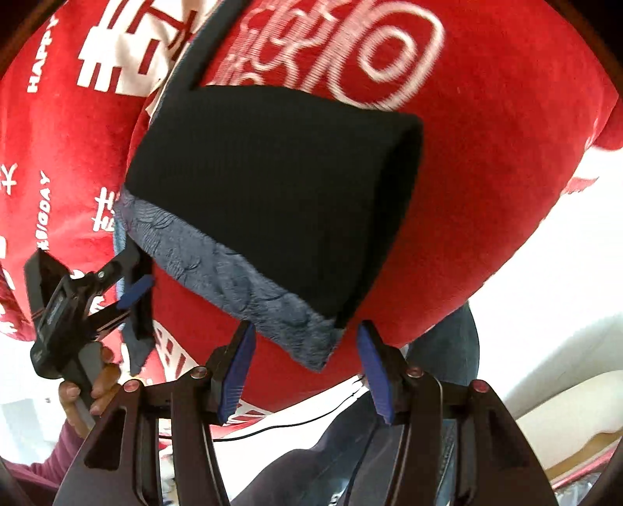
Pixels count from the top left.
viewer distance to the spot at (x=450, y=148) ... 84 mm.
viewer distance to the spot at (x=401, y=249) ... 112 mm.
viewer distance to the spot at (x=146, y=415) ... 62 mm.
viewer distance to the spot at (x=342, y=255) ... 115 mm.
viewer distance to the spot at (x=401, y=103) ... 87 mm.
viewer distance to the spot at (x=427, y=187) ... 97 mm.
